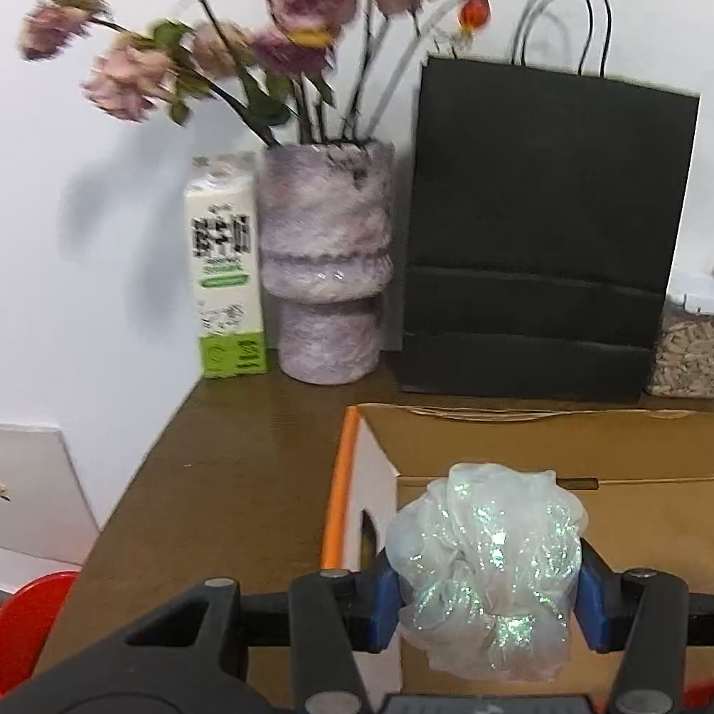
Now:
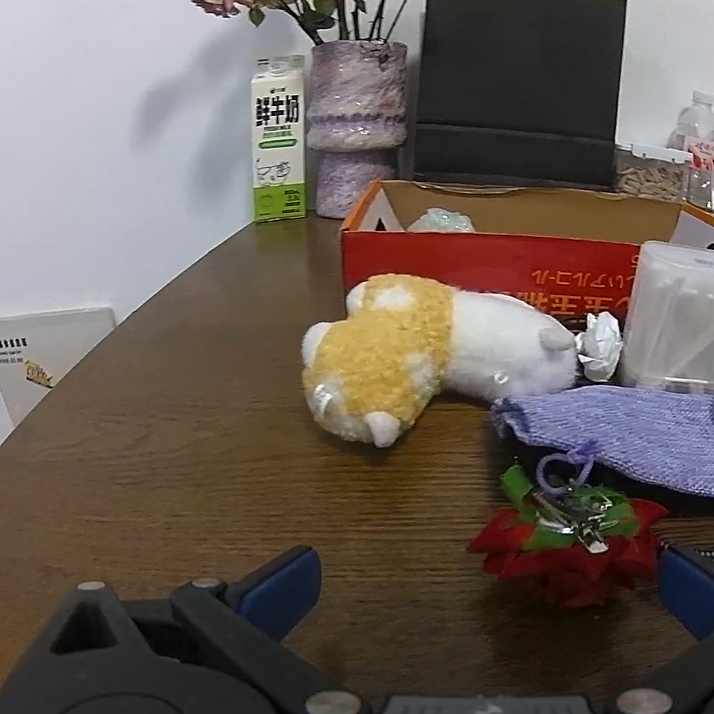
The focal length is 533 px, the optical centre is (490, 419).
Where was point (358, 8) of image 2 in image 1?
[324, 99]
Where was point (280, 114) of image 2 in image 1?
[225, 242]
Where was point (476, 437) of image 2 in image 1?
out of view
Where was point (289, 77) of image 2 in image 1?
[236, 190]
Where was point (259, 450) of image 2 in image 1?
out of view
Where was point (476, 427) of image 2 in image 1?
out of view
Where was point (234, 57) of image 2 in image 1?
[168, 144]
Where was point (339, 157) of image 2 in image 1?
[304, 308]
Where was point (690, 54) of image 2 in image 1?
out of view
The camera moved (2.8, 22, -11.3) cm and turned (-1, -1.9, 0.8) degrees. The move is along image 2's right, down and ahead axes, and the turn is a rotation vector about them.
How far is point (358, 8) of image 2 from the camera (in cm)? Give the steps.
Match in image 1: (324, 99)
Lens distortion: too large to triangulate
Estimated depth ~ 47.2 cm
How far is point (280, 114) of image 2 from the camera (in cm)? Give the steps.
Match in image 1: (225, 242)
Lens distortion: too large to triangulate
Estimated depth ~ 57.2 cm
